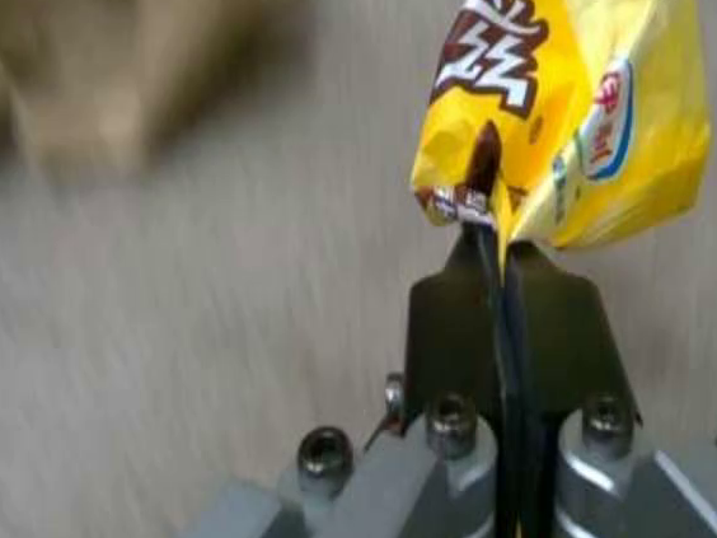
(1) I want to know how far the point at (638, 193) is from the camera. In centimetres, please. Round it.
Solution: approximately 13 cm
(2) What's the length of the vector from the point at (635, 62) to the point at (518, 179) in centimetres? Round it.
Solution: approximately 3 cm
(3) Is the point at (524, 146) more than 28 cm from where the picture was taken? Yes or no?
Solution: no
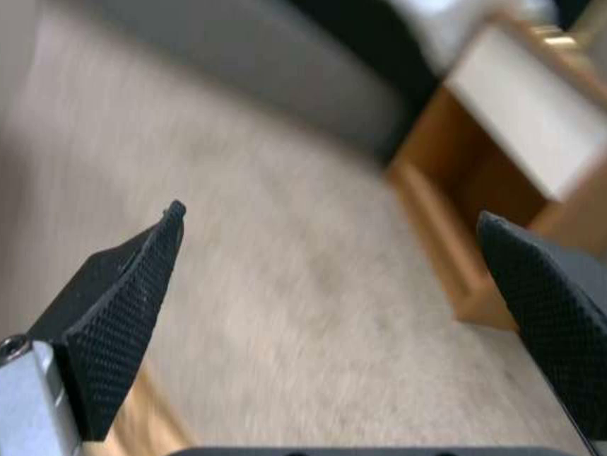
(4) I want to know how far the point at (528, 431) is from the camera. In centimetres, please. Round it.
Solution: approximately 60 cm
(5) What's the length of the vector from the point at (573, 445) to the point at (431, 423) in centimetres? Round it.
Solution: approximately 43 cm
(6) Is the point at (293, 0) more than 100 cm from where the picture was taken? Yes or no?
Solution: no
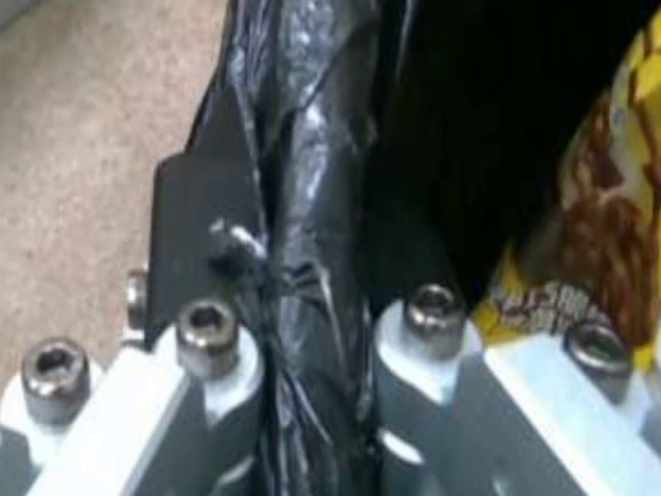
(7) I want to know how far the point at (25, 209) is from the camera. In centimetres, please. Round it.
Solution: approximately 48 cm
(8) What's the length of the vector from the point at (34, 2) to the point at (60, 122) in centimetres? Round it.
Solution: approximately 10 cm
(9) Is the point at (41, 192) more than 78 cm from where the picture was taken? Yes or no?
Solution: no
